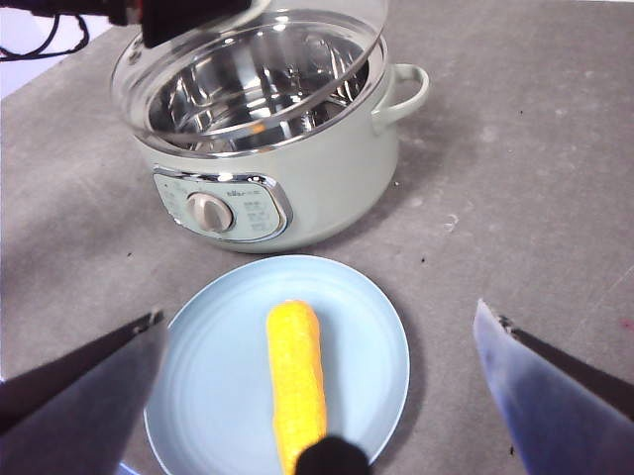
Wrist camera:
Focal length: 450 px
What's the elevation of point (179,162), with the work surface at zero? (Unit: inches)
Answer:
5
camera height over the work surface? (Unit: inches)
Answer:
13
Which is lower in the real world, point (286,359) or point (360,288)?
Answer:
point (360,288)
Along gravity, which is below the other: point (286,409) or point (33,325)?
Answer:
point (33,325)
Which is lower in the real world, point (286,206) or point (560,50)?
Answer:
point (560,50)
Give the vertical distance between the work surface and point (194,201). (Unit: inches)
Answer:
4
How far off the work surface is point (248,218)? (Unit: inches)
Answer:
3
